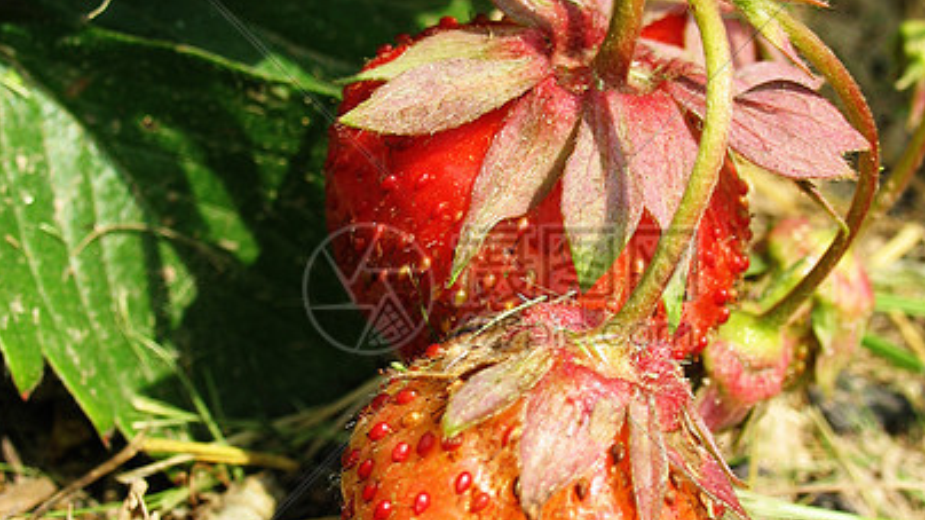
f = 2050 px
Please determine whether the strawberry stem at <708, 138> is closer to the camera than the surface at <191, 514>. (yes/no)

Yes.

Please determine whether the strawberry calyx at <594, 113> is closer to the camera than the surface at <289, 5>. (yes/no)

Yes.

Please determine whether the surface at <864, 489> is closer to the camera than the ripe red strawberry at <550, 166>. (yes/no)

No.

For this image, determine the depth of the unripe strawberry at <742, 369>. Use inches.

7 inches.

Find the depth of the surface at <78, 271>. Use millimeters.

188 millimeters.

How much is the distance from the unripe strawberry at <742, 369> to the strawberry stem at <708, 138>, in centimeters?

3 centimeters.

